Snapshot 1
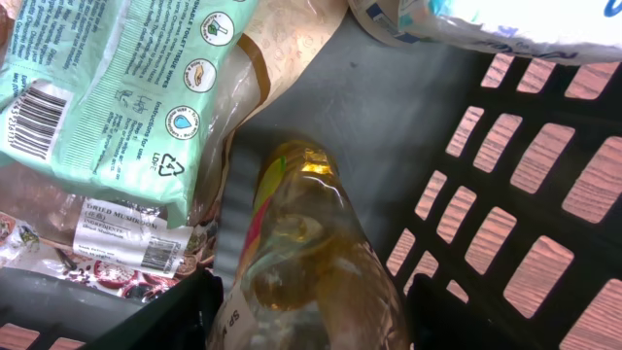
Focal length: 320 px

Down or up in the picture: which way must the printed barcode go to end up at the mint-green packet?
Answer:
up
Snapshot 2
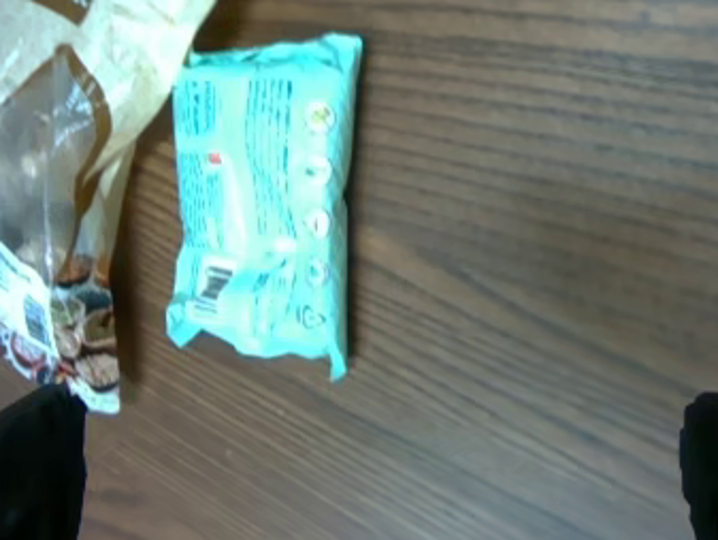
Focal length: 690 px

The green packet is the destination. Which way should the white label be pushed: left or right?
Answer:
right
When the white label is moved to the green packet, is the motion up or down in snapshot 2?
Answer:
up
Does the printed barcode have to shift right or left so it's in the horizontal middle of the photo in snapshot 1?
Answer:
right
